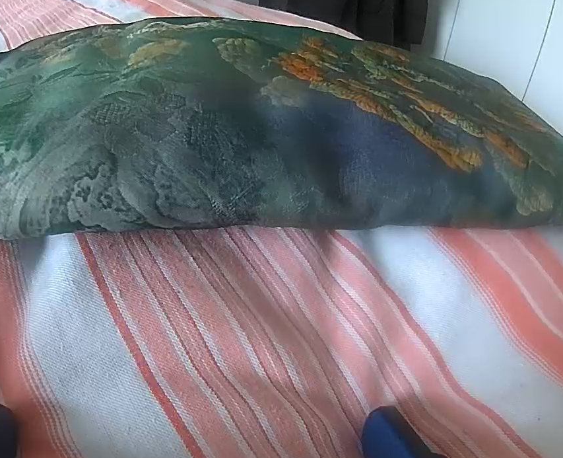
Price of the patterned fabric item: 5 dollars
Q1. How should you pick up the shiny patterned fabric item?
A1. Grip it gently, avoiding snagging the fabric.

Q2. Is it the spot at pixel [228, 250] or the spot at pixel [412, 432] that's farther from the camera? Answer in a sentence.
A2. The spot at pixel [228, 250] lies farther out.

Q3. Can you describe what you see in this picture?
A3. A shiny dark green fabric item with grey and orange patterning lies on a white cloth with coral stripes, with a white panelled surface behind it.

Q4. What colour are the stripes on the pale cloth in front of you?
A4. The stripes are coral pink.

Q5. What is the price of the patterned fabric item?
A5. The patterned fabric item costs 5 dollars.

